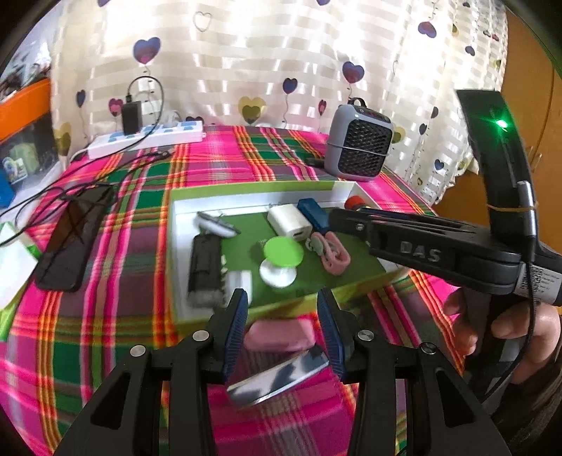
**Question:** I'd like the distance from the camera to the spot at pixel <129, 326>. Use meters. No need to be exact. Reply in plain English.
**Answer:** The z-distance from the camera to the spot at pixel <129, 326> is 0.13 m.

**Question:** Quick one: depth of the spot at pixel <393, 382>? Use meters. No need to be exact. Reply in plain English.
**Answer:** From the viewpoint of this photo, the spot at pixel <393, 382> is 0.05 m away.

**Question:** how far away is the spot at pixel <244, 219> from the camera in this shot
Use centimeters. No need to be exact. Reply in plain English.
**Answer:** The depth of the spot at pixel <244, 219> is 24 cm.

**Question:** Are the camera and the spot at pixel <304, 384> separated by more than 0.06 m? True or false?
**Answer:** true

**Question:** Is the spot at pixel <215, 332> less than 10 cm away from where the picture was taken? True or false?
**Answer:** true

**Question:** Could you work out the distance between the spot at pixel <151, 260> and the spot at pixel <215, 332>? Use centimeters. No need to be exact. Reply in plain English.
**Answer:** In the real scene, the spot at pixel <151, 260> and the spot at pixel <215, 332> are separated by 14 cm, point to point.

